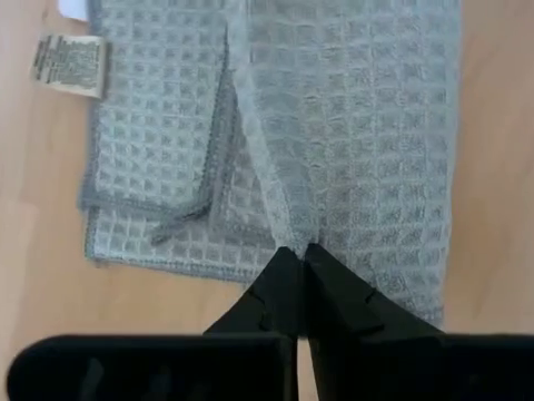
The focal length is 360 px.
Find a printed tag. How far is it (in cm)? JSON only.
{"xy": [68, 61], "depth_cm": 16.0}
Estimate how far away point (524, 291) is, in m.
0.122
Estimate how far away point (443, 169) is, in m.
0.114
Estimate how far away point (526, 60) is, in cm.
11.9
